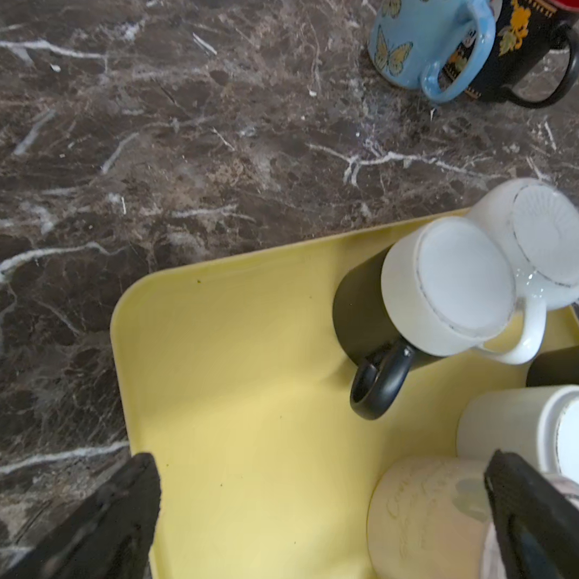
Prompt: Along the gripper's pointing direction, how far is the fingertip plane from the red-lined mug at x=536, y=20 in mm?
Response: 341

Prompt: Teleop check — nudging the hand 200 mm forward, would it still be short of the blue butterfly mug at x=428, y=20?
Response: yes

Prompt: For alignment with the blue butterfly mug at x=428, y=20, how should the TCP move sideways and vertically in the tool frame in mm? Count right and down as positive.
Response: [96, -129]

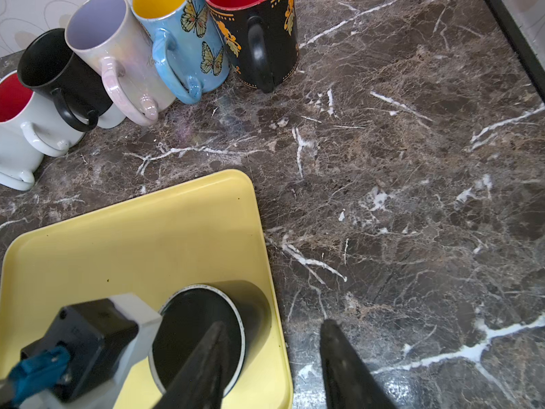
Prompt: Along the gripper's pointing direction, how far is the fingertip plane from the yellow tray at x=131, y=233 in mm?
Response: 205

